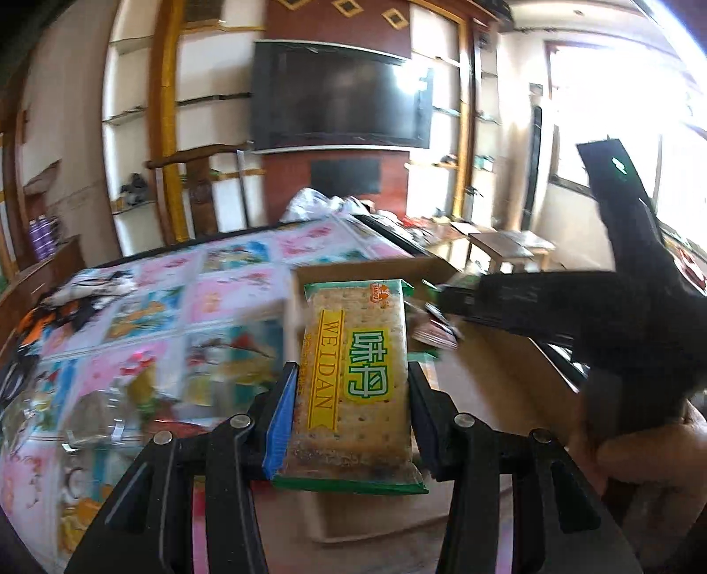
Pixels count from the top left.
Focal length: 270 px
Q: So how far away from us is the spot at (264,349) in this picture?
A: 26.5 cm
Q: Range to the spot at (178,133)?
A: 106.0 cm
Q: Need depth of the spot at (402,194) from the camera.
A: 195.3 cm
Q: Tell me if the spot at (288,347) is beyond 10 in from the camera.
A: No
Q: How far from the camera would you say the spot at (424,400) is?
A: 8.9 cm
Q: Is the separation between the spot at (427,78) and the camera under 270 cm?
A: Yes
